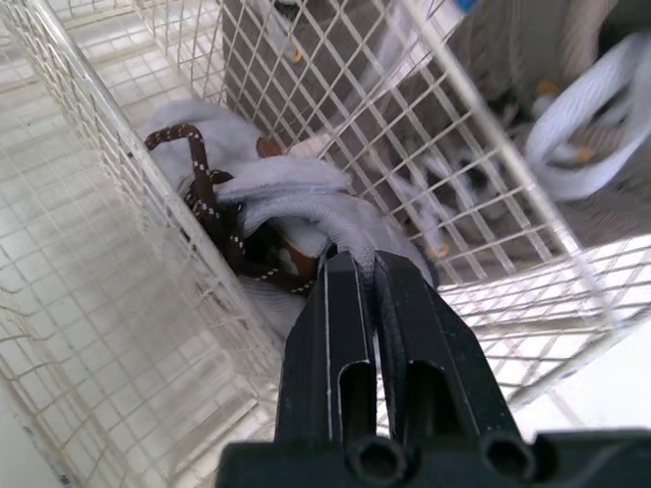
Prompt: How far into the scene is the spot at (92, 187), counting from the camera, in m?
Response: 0.232

Prompt: Quick check: how far is the spot at (576, 46) from the spot at (35, 344), in m?
Response: 0.258

Prompt: For this image, is the spot at (115, 253) less than 0.4 metres away from the camera?
Response: Yes

Prompt: The spot at (92, 187) from the spot at (567, 56), distance, in m?
Response: 0.242

Prompt: Which one is less deep in the scene, the spot at (567, 56) or the spot at (214, 184)?
Response: spot at (567, 56)

Prompt: By how much does the camera's distance to the spot at (35, 344) exceed its distance to the spot at (576, 46), in m?
Response: 0.127

Prompt: Find the real distance, not the image one, between the spot at (214, 184) and the spot at (181, 320). (Unit: m)
Response: 0.149

